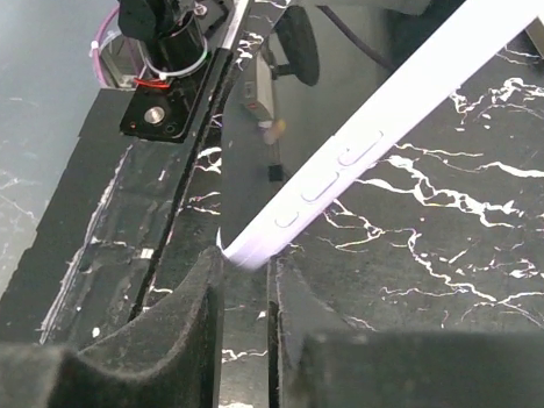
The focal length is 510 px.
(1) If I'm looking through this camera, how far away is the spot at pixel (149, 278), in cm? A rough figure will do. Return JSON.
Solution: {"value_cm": 42}
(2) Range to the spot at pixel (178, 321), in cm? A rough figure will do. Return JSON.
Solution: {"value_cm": 9}
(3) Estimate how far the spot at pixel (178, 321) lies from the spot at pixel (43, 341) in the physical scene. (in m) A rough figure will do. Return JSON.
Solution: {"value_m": 0.37}
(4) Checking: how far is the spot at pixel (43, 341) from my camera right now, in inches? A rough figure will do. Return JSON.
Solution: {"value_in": 16}
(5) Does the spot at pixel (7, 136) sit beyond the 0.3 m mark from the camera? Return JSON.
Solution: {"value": true}
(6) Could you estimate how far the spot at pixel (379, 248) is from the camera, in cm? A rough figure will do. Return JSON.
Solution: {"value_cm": 40}
